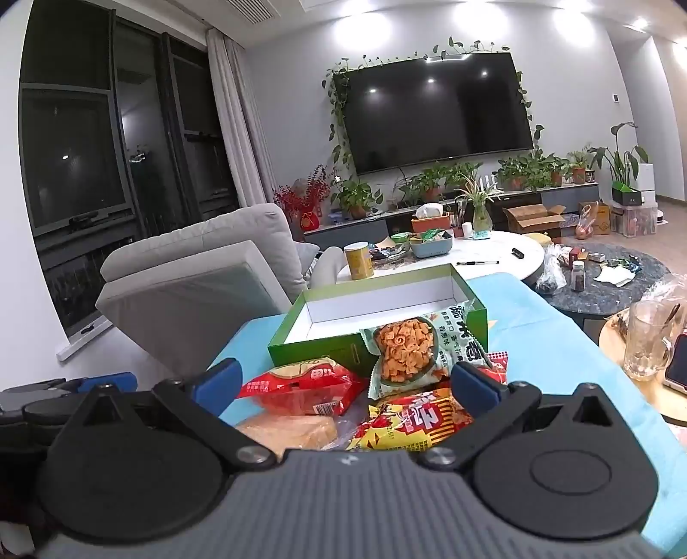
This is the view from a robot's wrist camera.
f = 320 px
Operator: What's the camera's distance to the point at x=509, y=156, in m? No need to be exact.
Robot: 2.3 metres.
Operator: What's the distance to the red bag at x=301, y=385 from the camera position, in m? No need to be exact.
Robot: 0.3 metres.
Operator: Distance of the point at x=515, y=273 from the lens, in m? No need to be exact.
Robot: 0.8 metres.
Operator: I want to know how far the point at x=478, y=119 is from the camera. Measure in m. No need to be exact.
Robot: 2.2 metres.
Operator: camera to the red-and-yellow bag at x=408, y=424 distance pls
Measure in m. No need to be exact.
Robot: 0.2 metres.
Operator: how far away is the point at x=380, y=113 from the camera in this shot
Measure in m. No need to be exact.
Robot: 2.3 metres.
Operator: At what distance from the camera does the point at x=252, y=65 appear, in m? No need to be exact.
Robot: 2.3 metres.
Operator: Tell me the distance from the viewpoint to the point at x=529, y=116. Measure in m. No need to be exact.
Robot: 2.2 metres.
